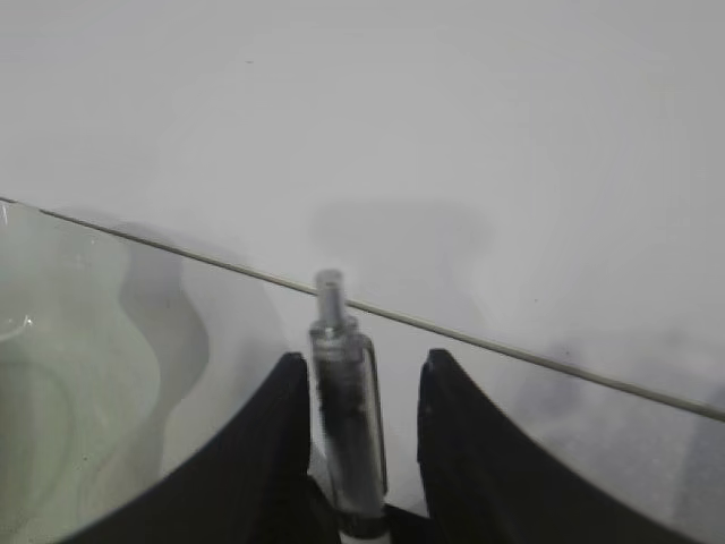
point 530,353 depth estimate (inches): 10.2
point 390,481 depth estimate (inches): 9.4
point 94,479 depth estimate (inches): 9.9
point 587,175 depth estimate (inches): 12.1
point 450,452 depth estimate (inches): 3.5
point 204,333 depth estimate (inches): 11.5
